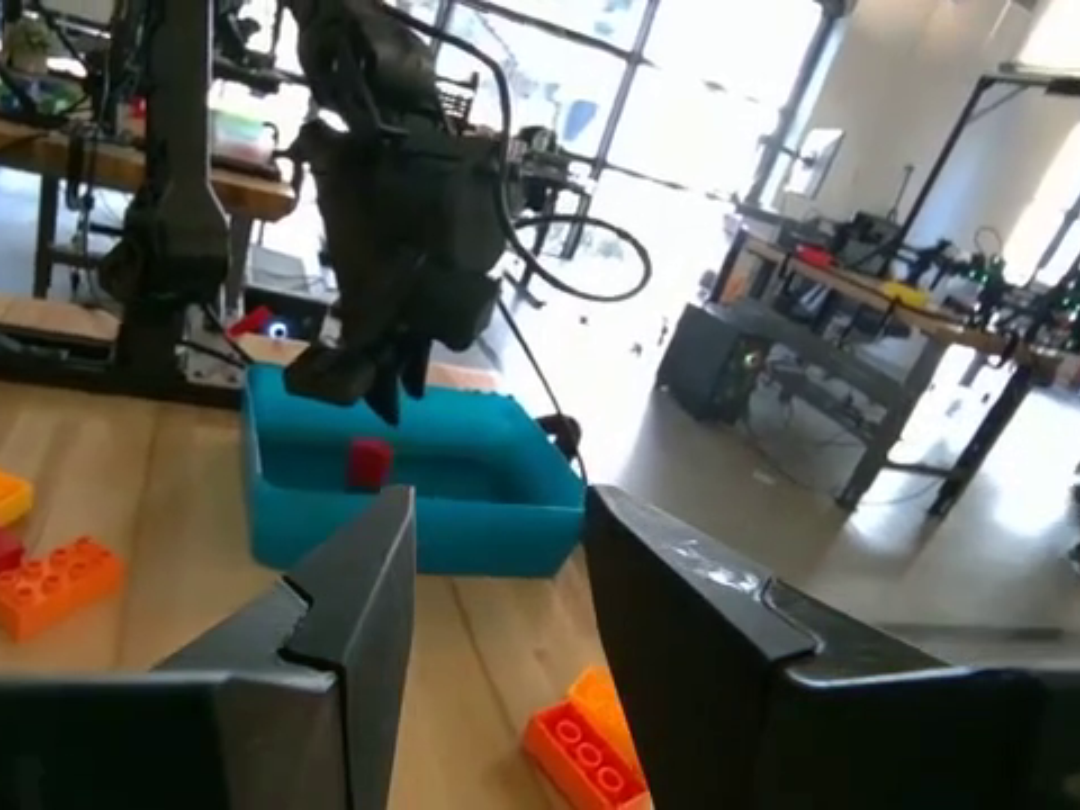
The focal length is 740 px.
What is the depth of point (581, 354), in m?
3.883
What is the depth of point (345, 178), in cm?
44.1
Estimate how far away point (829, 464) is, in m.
3.207
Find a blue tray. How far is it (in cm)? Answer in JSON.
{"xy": [480, 462], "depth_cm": 68.8}
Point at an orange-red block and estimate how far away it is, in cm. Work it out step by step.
Position in the image: (34, 595)
Endpoints: (37, 561), (68, 616)
Apparent size = sqrt((68 - 37)**2 + (616 - 561)**2) = 63 px
Real size ~ 3.4 cm
Depth = focal length * real size / apparent size = 740 * 3.4 / 63 = 39.9 cm
